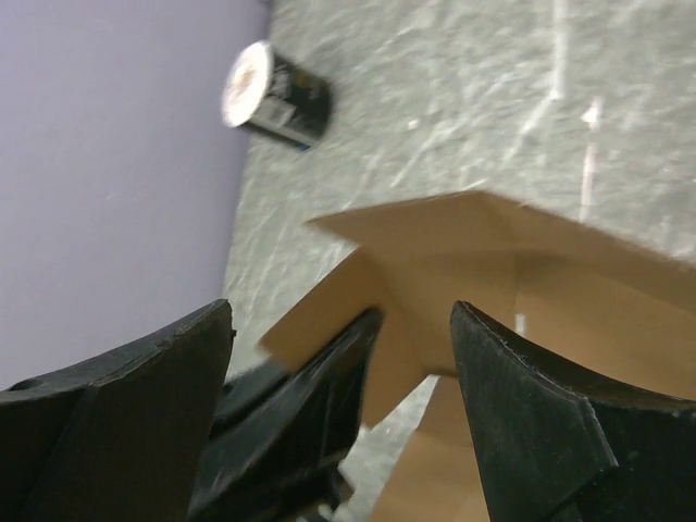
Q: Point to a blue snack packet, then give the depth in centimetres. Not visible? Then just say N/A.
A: N/A
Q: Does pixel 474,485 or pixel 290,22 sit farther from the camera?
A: Pixel 290,22, I'd say.
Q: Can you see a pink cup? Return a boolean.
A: false
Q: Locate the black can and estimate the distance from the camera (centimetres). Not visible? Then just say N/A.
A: 278,103, 49.3 cm
